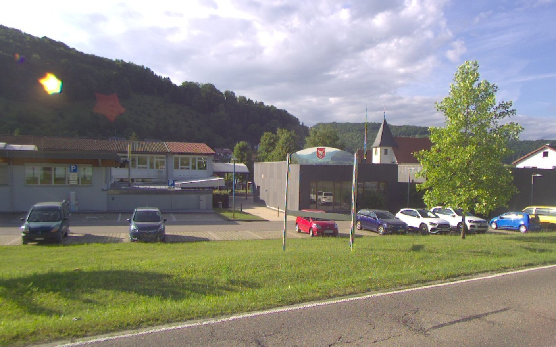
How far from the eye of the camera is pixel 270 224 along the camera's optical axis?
2745 centimetres

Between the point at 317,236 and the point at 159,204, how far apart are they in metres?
19.3

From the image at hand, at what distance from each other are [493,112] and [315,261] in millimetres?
12886

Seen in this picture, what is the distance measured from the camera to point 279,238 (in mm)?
19369

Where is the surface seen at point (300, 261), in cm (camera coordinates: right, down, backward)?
(57, 216, -986)

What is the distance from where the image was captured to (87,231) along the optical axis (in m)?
21.9

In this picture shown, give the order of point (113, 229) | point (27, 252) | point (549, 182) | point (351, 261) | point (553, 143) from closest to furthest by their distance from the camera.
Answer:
point (351, 261) < point (27, 252) < point (113, 229) < point (549, 182) < point (553, 143)

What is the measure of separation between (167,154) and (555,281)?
162ft

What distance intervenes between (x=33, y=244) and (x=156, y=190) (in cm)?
1827

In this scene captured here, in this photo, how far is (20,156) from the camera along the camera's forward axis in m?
31.0

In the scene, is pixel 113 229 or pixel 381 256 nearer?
pixel 381 256

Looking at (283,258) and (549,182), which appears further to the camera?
(549,182)

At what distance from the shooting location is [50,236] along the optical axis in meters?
17.9

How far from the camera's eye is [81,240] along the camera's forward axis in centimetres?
1800

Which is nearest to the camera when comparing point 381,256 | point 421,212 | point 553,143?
point 381,256

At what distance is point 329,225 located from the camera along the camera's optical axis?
2272cm

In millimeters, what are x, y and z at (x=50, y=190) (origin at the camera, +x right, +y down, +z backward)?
(-18521, 1329, -31593)

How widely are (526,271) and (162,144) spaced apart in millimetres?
52297

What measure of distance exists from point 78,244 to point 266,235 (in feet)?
30.3

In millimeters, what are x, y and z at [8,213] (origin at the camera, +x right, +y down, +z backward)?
(-19979, 2847, -28790)

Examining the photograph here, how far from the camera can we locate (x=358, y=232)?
23.0 m

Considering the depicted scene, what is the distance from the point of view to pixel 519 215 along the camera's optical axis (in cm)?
2956

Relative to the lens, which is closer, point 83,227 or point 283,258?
point 283,258
